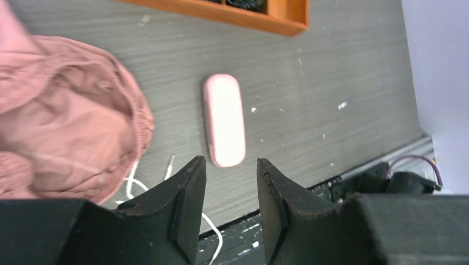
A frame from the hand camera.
> Estimate the actual length of the case @ x=224, y=121. Report lengths in centimetres. A rough figure will do.
16 cm.
> I'm wondering whether the case @ x=224, y=121 is less wide than 10 cm. Reply YES or NO.
YES.
> What's the distance to the garment @ x=66, y=132 from the camera position in centimetres? A rough figure will do.
33 cm.
